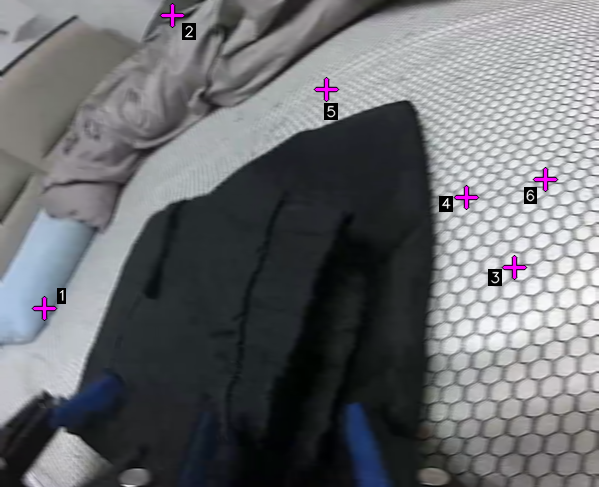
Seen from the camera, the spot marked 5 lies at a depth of 46.0 cm.
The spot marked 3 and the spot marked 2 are 116.3 cm apart.
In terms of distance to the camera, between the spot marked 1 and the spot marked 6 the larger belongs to the spot marked 1.
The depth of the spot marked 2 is 93.4 cm.
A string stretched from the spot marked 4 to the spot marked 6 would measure 5.2 cm.
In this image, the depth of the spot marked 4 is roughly 20.6 cm.
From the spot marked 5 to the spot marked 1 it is 79.7 cm.
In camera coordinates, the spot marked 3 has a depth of 16.3 cm.
